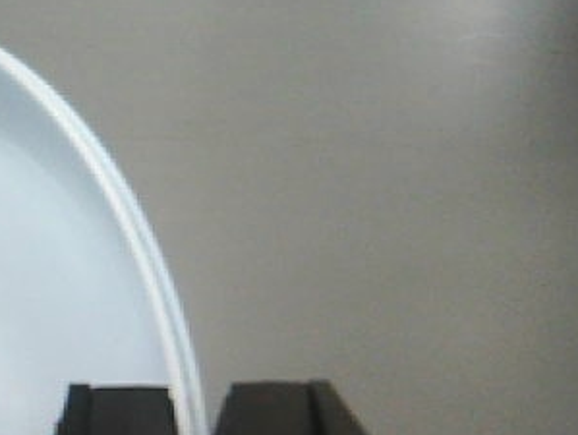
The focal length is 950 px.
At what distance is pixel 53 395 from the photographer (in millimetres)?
147

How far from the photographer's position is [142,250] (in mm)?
132

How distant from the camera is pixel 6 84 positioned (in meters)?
0.15

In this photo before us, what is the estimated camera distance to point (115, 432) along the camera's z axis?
0.330 ft

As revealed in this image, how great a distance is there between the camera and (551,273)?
1340 millimetres

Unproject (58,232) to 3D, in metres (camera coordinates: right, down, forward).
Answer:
(-0.037, 0.003, 0.151)

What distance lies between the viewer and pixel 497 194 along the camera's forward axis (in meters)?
1.45

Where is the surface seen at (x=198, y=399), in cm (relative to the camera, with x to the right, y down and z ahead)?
(-1.1, 2.1, 11.1)

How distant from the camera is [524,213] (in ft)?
4.67

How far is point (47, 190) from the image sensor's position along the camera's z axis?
154 millimetres

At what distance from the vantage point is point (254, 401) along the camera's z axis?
10.7 centimetres

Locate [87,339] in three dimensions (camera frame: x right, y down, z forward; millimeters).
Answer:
(-31, 19, 145)
